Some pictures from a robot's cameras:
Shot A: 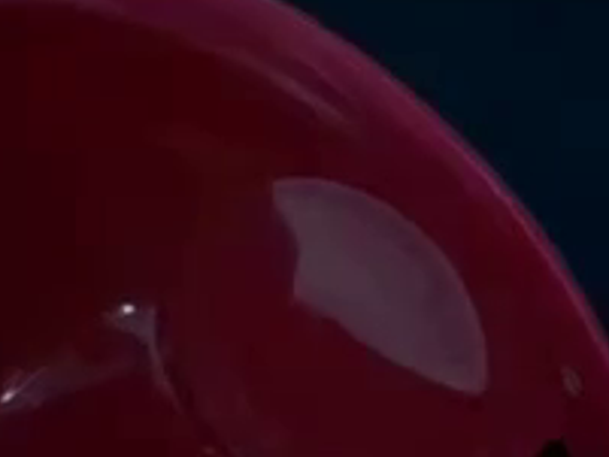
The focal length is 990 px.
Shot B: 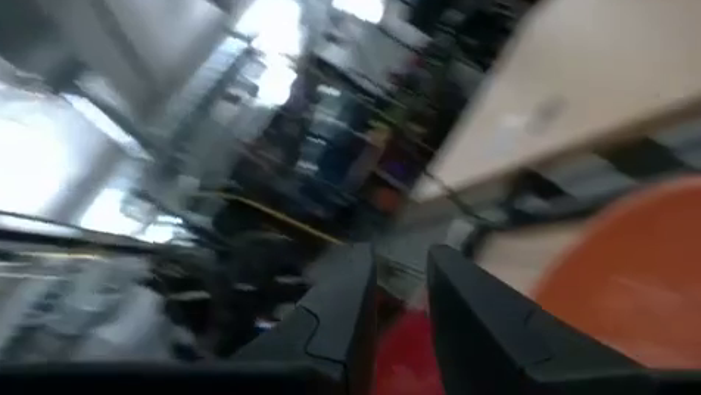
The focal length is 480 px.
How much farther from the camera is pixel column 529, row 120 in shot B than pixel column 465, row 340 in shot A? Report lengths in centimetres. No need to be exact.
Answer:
71 cm.
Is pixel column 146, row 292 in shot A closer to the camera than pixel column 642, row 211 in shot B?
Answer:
Yes.
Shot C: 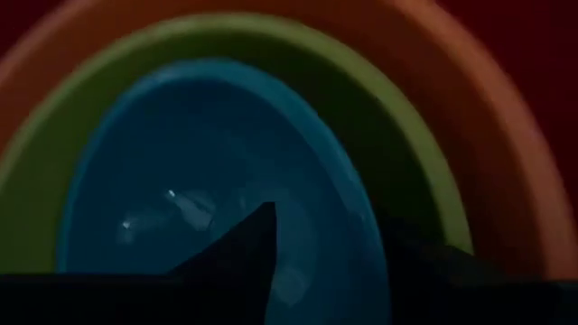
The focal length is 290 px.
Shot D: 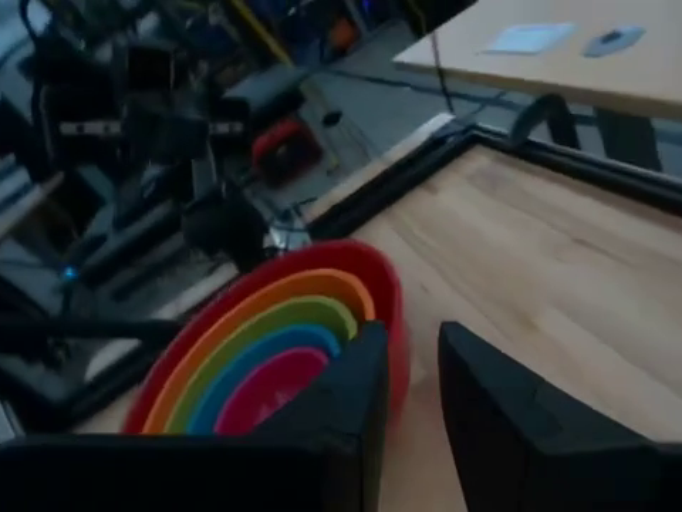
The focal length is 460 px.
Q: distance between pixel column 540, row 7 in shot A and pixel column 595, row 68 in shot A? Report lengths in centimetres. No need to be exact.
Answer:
Around 1 cm.
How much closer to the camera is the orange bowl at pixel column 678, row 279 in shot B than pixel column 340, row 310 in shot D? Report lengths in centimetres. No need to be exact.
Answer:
10 cm.
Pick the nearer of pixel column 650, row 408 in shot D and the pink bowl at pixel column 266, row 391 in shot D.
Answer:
Pixel column 650, row 408 in shot D.
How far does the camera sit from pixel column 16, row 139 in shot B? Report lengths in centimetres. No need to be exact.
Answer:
Around 338 cm.
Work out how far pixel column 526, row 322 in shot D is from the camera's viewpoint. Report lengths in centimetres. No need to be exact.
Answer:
Around 38 cm.
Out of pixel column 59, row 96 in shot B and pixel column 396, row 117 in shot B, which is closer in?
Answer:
Pixel column 59, row 96 in shot B.
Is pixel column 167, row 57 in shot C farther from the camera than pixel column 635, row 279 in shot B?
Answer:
No.
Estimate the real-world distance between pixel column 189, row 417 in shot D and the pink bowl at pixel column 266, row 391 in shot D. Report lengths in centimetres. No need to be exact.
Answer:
Around 7 cm.
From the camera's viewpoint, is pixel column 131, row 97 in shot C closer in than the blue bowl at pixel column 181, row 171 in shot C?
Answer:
Yes.
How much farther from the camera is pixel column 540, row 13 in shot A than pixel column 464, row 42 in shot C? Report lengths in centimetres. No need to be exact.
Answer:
4 cm.
